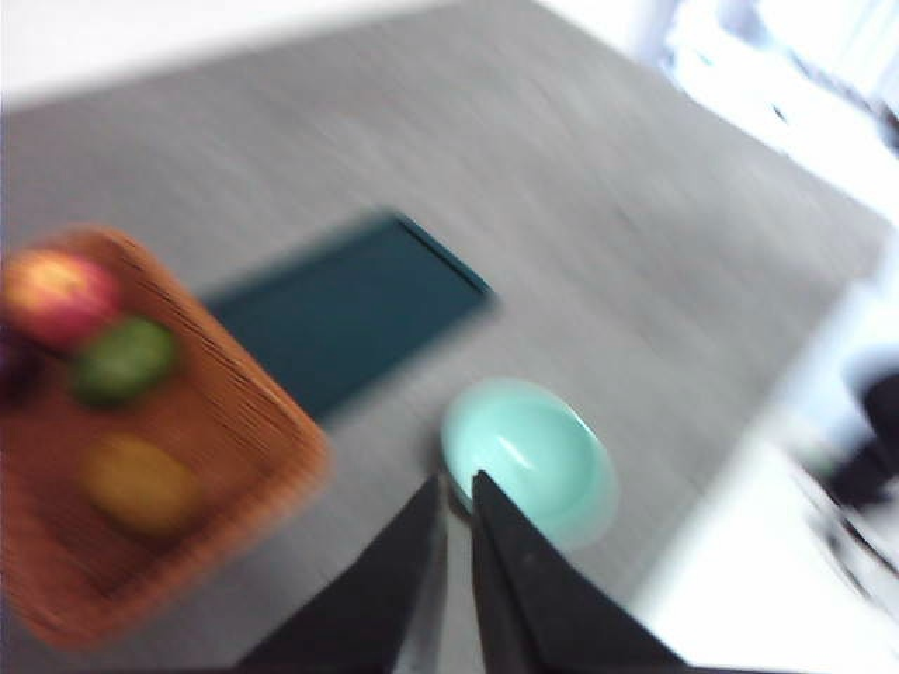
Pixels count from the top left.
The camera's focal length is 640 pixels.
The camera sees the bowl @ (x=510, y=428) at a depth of 0.532 metres.
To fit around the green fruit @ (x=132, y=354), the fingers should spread 0.051 metres.
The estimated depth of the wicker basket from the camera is 0.407 metres.
